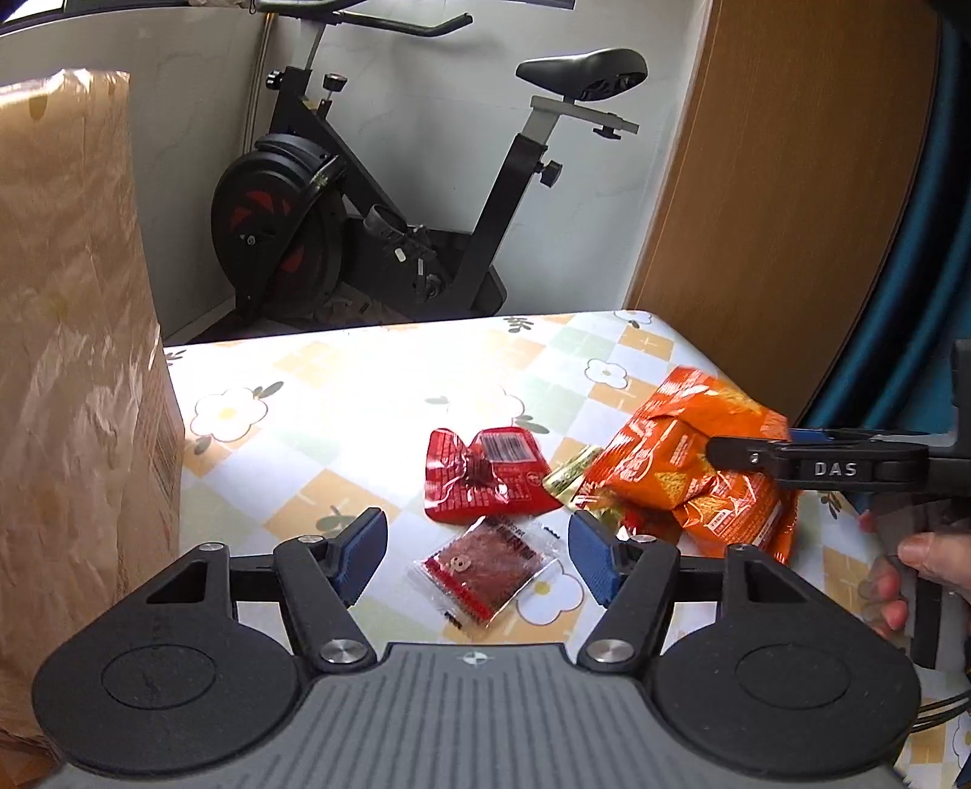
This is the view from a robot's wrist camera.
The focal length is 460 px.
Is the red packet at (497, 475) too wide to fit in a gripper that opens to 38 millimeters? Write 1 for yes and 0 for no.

1

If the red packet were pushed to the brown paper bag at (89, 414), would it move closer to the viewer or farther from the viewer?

closer

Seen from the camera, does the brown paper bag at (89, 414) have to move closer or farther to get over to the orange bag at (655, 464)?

farther

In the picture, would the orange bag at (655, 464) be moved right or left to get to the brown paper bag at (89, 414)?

left

